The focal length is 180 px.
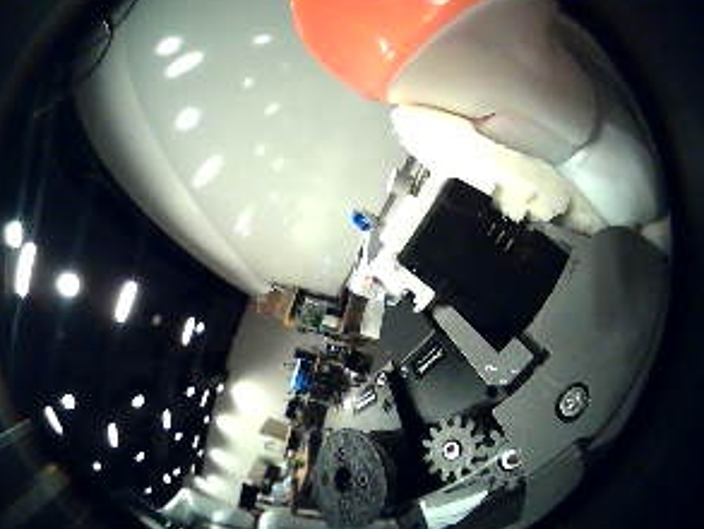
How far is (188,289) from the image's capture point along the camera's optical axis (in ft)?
10.401

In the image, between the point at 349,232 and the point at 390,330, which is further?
the point at 349,232

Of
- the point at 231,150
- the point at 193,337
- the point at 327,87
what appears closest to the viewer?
the point at 327,87

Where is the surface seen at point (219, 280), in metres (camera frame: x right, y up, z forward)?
(-3.656, -0.490, 4.322)

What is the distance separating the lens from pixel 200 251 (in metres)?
2.575

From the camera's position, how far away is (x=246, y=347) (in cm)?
517.0

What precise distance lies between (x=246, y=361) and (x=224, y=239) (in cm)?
524.5

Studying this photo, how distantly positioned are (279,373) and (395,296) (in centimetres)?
583.8

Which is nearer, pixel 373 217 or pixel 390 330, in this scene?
pixel 373 217

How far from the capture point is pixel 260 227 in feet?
3.881

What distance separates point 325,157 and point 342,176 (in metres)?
0.101

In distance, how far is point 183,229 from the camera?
191.9cm

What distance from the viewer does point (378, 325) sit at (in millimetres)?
1194

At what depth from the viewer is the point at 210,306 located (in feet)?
13.234

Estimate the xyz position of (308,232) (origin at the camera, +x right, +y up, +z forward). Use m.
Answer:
(-0.266, 0.199, 1.092)

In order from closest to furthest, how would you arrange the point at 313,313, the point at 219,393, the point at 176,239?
the point at 313,313 < the point at 176,239 < the point at 219,393

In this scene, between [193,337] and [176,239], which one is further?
[193,337]

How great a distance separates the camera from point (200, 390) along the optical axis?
346.7cm

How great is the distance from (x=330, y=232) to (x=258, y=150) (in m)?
0.574

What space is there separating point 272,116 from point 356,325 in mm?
1415

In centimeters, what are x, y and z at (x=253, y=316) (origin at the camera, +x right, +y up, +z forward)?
(-338.1, -184.6, 570.8)

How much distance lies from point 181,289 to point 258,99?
4365 millimetres

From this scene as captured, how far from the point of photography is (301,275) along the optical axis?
191.4cm
